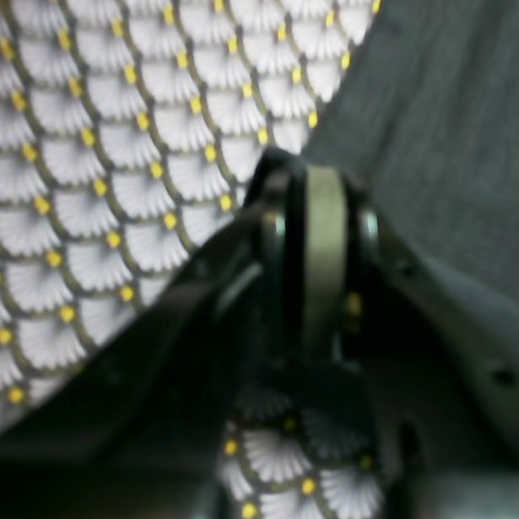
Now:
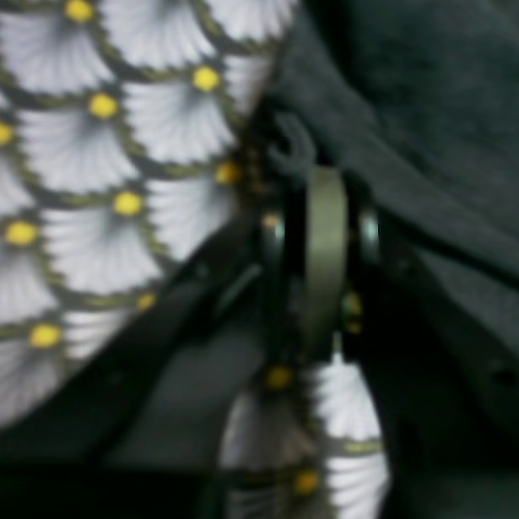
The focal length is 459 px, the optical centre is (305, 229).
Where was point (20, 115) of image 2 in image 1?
[79, 302]
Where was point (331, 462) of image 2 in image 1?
[265, 498]
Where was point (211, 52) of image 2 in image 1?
[187, 258]
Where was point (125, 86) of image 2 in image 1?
[138, 281]
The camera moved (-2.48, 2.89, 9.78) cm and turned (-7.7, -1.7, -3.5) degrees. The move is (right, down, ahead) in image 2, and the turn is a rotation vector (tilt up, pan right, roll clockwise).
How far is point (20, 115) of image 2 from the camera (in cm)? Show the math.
Same point in image 1: (79, 302)
Lens distortion: small
Without the rotation = (79, 302) rotated by (7.7, 1.7, 3.5) degrees = (96, 226)
Parallax in y = 226 - 115 = 111 px
Pixels from centre = 226 - 229 = -3 px
Depth = (focal length * move down - pixels from centre * move ahead) / parallax = (459 * 2.89 - (-3) * 9.78) / 111 = (1326.51 - (-29.34)) / 111 = 1355.85 / 111 = 12.2 cm
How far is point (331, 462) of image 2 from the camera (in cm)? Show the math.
Same point in image 1: (265, 498)
Lens distortion: small
Without the rotation = (265, 498) rotated by (7.7, 1.7, 3.5) degrees = (267, 418)
Parallax in x = 267 - 331 = -64 px
Pixels from centre = 267 - 305 = -38 px
Depth = (focal length * move right - pixels from centre * move ahead) / parallax = (459 * (-2.48) - (-38) * 9.78) / (-64) = (-1138.32 - (-371.64)) / (-64) = -766.68 / (-64) = 12.0 cm
